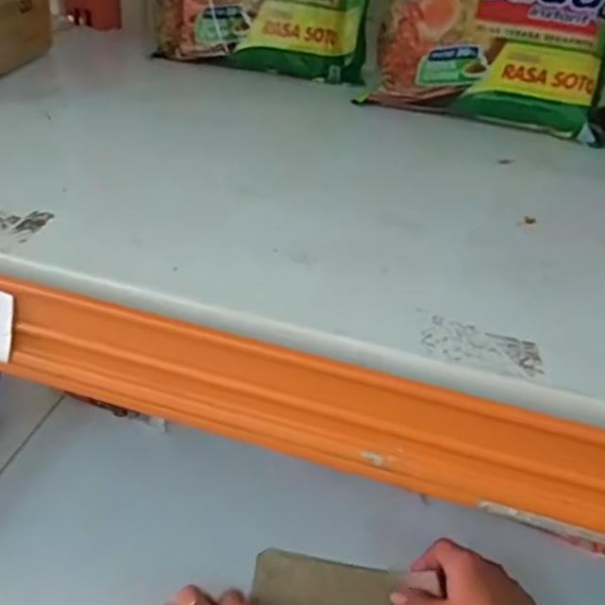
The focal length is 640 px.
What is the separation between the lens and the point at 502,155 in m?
0.371

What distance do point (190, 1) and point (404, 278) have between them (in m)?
0.309

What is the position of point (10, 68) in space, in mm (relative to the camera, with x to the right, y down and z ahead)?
(-185, -148, 394)

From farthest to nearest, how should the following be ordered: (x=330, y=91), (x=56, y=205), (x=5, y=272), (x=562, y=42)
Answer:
(x=330, y=91) > (x=562, y=42) > (x=56, y=205) > (x=5, y=272)

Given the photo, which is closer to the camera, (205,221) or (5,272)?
(5,272)

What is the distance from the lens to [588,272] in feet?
0.887

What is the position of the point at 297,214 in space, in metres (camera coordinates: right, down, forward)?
(-0.003, -0.038, 0.281)

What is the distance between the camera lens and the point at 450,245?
0.279m

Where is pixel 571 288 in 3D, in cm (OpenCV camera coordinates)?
(10.5, -0.5, 25.9)

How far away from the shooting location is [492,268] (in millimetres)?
267

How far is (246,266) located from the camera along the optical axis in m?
0.242

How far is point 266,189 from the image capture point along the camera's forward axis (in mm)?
300

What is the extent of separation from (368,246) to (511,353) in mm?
76

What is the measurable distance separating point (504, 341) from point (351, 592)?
1.197 feet

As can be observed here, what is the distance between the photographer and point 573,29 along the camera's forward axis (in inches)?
15.22

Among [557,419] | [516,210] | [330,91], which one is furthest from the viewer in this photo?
[330,91]

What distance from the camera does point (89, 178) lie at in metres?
0.285

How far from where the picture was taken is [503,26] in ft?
1.292

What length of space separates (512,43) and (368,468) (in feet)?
0.965

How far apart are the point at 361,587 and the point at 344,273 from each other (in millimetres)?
363

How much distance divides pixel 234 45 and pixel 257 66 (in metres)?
0.021

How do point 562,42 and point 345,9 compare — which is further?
point 345,9

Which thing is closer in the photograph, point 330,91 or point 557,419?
point 557,419
